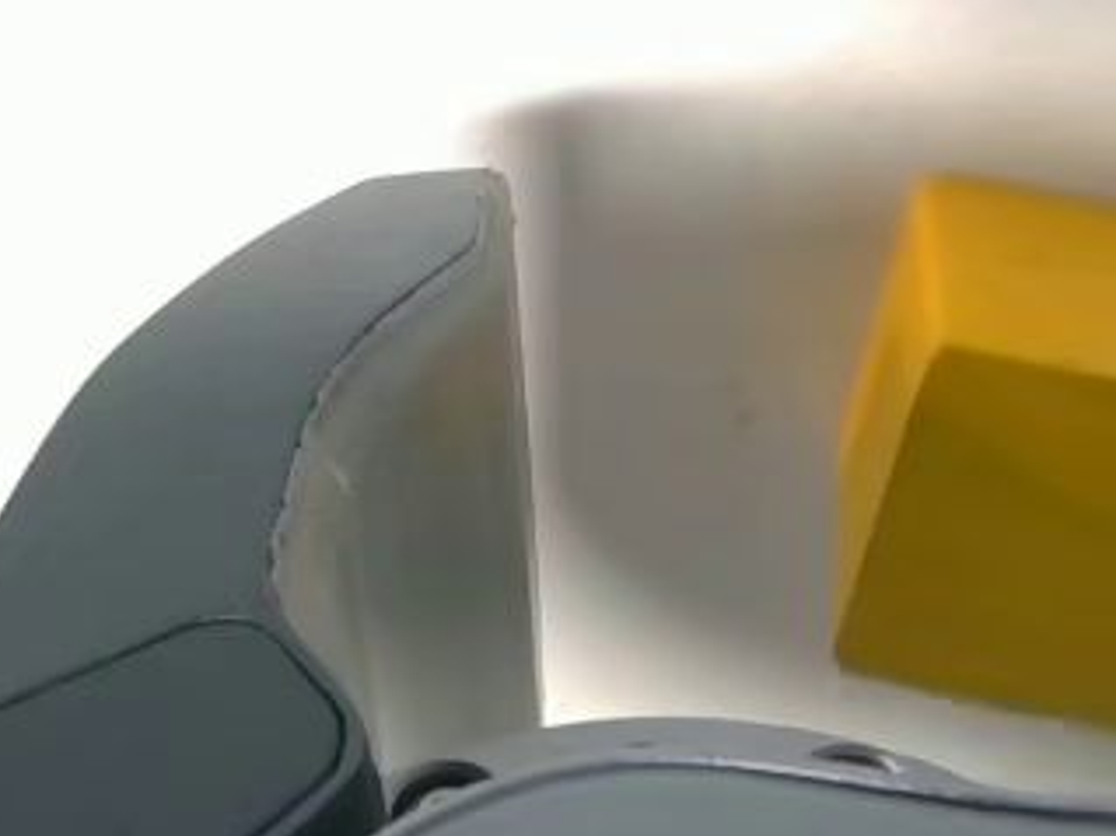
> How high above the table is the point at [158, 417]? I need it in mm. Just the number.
79
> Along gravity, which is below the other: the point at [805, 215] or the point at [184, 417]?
point at [805, 215]
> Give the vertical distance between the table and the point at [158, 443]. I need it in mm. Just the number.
81
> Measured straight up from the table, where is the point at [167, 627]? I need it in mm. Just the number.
95
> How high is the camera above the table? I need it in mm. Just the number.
145
